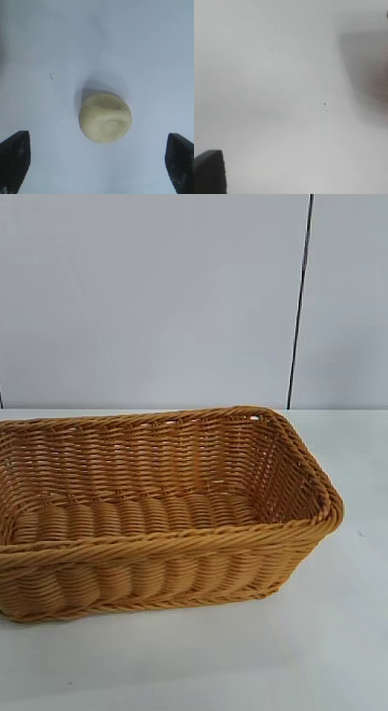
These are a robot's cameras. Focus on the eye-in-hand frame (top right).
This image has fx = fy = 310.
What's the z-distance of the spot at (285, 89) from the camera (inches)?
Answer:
19.0 inches.
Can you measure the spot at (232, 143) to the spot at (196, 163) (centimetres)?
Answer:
31.9 centimetres.
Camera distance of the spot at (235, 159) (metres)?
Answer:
0.405 metres.
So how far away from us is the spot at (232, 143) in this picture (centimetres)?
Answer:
42.1 centimetres.
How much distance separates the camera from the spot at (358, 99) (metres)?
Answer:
0.464 metres.
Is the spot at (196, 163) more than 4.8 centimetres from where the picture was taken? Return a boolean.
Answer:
True
